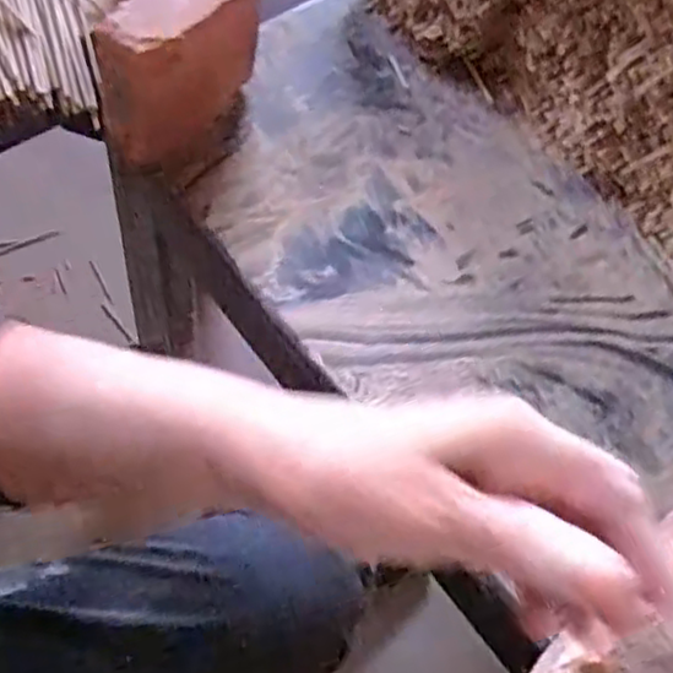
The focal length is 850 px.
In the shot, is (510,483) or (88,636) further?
(88,636)

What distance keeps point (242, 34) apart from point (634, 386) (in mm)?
375

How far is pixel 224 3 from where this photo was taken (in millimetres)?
551

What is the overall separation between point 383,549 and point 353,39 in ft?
1.749

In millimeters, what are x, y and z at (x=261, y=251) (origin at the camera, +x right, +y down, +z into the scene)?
(-54, -61, 603)

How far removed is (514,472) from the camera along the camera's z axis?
0.290 m

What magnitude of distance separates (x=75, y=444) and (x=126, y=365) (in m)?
0.039

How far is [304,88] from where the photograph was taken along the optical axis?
67.0cm

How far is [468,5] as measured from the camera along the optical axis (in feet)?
2.124

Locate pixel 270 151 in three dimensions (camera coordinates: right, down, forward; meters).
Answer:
(-0.051, -0.141, 0.640)

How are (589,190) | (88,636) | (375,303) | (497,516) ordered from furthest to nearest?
1. (589,190)
2. (375,303)
3. (88,636)
4. (497,516)

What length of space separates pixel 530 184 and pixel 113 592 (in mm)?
429

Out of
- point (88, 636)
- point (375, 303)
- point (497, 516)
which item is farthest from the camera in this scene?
point (375, 303)

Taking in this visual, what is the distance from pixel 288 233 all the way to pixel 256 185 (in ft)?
0.142

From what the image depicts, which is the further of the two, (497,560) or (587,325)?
(587,325)

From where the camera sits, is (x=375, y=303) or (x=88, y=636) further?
(x=375, y=303)

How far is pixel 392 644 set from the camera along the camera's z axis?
0.942m

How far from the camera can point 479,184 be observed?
665mm

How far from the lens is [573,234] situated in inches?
25.73

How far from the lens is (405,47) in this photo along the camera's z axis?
70.8 cm

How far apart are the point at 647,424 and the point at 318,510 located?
37.7 centimetres

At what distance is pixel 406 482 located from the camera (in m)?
0.281

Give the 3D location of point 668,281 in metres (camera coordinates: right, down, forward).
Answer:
(0.253, -0.042, 0.655)
